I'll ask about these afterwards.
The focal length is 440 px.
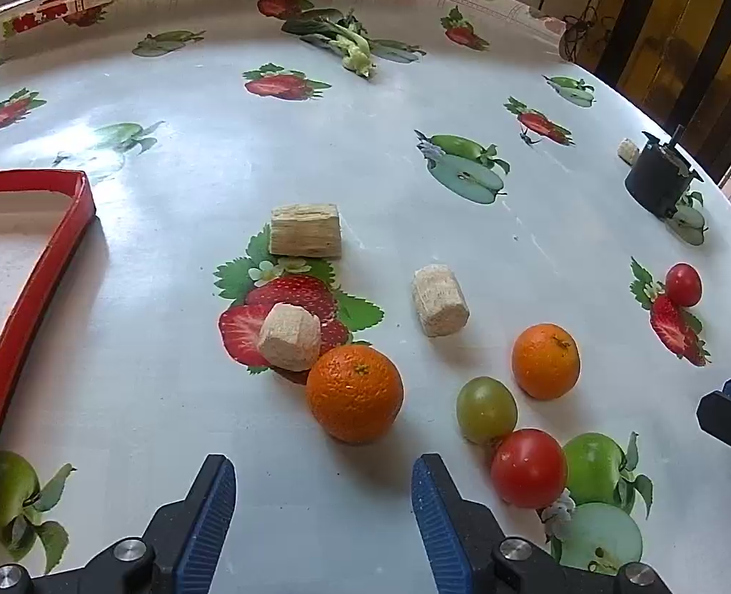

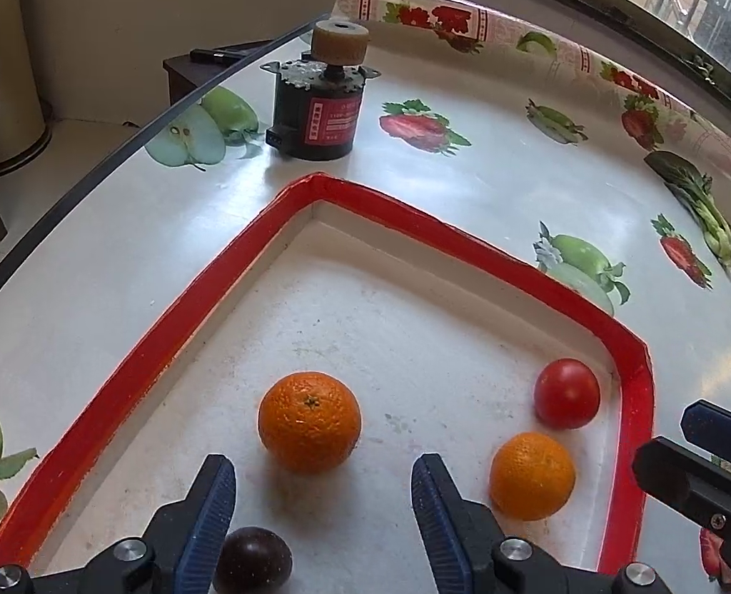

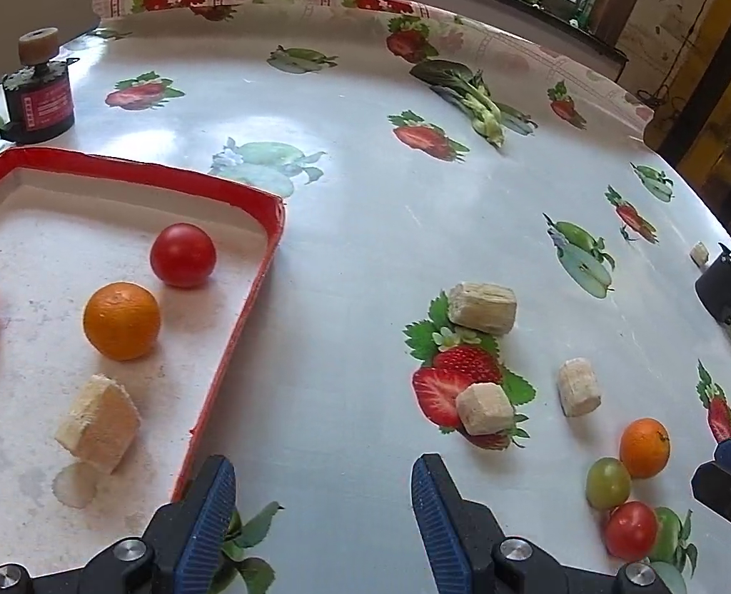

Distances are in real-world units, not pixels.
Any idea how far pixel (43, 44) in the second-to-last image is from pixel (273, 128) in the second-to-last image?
about 73.3 inches
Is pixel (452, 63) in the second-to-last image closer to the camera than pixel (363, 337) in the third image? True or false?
false
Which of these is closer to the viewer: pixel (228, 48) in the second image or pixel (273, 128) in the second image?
pixel (273, 128) in the second image
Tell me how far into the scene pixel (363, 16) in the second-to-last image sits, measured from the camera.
about 15.8 inches
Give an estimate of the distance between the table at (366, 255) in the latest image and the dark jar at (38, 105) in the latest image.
about 11.0 inches
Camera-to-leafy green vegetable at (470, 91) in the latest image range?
about 18.3 inches
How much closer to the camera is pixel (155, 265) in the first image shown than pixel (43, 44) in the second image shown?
40.8 inches
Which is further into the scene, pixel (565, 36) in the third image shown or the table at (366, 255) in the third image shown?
pixel (565, 36) in the third image shown
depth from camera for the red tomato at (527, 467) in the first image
about 5.8 inches
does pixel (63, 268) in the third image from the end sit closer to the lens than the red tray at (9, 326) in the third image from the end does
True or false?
false
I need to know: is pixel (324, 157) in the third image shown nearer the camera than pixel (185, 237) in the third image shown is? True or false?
false
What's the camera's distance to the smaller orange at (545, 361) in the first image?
about 7.2 inches
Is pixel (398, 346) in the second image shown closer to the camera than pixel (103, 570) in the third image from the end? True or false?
false
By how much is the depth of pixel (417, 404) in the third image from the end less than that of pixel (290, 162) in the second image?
3.8 inches
